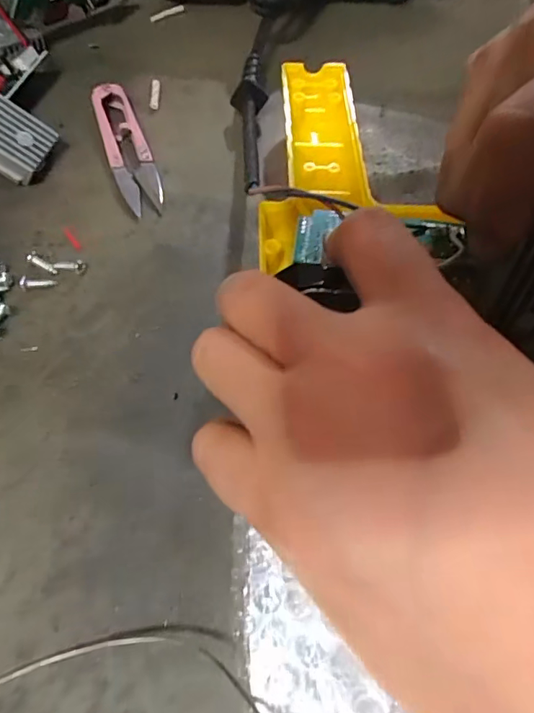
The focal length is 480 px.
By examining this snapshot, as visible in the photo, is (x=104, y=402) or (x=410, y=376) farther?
(x=104, y=402)

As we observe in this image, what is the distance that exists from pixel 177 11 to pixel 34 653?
383 mm

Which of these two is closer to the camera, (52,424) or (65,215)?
(52,424)

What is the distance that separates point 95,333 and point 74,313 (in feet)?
0.05

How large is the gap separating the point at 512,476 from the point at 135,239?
17.7cm

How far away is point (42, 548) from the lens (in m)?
0.14

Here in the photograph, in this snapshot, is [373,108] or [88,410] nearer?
[88,410]

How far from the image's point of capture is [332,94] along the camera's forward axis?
0.767ft

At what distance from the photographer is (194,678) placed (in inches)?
5.03

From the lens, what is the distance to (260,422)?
0.383ft

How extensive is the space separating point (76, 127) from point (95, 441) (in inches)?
7.41

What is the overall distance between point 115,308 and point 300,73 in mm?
157

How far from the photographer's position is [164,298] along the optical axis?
0.642 feet

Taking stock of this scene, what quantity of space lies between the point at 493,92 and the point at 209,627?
17.9 cm

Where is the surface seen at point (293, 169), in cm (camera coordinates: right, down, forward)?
(1.2, -8.6, 21.8)

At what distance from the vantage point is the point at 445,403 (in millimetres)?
99

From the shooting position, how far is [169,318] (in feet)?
0.62

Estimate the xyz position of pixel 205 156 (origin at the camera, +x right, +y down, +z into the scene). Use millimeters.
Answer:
(-33, -107, 251)

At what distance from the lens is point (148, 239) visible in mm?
214

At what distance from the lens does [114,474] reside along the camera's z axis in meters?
0.16

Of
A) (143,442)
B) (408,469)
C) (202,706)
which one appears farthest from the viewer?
(143,442)

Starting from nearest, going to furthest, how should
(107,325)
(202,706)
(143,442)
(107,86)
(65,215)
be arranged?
1. (202,706)
2. (143,442)
3. (107,325)
4. (65,215)
5. (107,86)

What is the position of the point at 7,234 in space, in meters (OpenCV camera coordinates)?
(-0.119, -0.056, 0.212)
